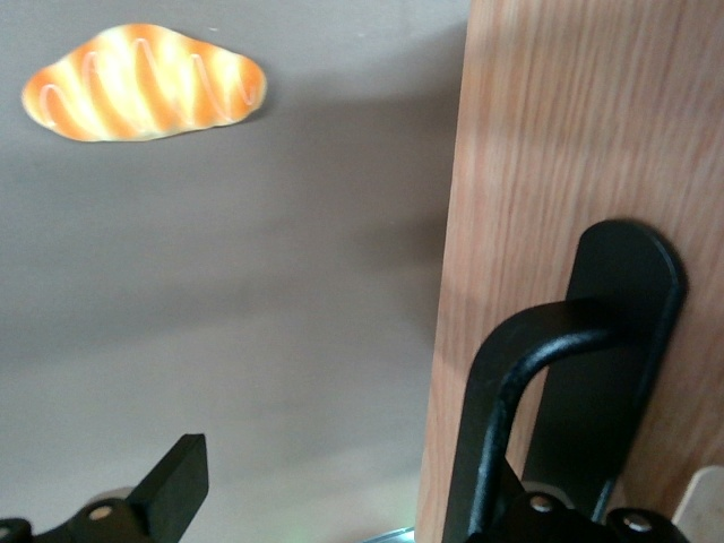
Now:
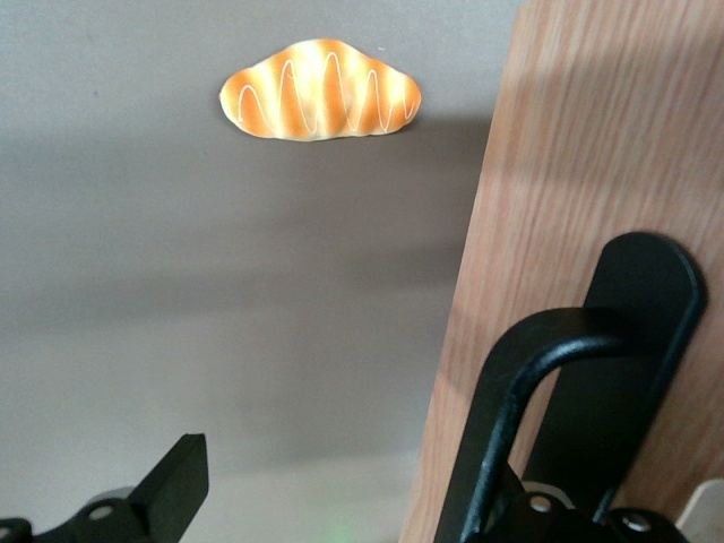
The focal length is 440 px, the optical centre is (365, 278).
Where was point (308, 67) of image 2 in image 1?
[116, 58]
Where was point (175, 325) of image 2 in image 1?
[47, 352]
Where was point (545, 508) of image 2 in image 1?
on the gripper
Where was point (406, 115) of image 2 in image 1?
[248, 101]
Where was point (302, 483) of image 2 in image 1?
[229, 496]
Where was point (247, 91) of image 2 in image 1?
[50, 91]
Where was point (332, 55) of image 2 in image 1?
[139, 42]
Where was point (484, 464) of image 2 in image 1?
on the gripper
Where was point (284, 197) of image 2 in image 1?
[138, 203]
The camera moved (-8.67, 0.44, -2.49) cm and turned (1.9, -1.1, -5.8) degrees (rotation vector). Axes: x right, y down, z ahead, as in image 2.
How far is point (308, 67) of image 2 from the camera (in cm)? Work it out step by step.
Match in image 1: (116, 58)
Lens distortion: small
With the camera's turn undone = (116, 58) rotated by (-1.9, 1.1, 5.8) degrees = (153, 55)
Disparity in x = 153 − 308 = -155 px
Pixels from centre = 153 − 365 = -212 px
Depth = (focal length × move right − pixels from centre × move ahead) ÷ disparity = (440 × (-8.67) − (-212) × (-2.49)) ÷ (-155) = (-3814.8 − 527.88) ÷ (-155) = -4342.68 ÷ (-155) = 28.0 cm
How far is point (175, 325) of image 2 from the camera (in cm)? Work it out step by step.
Match in image 1: (47, 352)
Lens distortion: small
With the camera's turn undone = (47, 352) rotated by (-1.9, 1.1, 5.8) degrees = (52, 334)
Disparity in x = 52 − 175 = -123 px
Pixels from centre = 52 − 365 = -313 px
Depth = (focal length × move right − pixels from centre × move ahead) ÷ disparity = (440 × (-8.67) − (-313) × (-2.49)) ÷ (-123) = (-3814.8 − 779.37) ÷ (-123) = -4594.17 ÷ (-123) = 37.4 cm
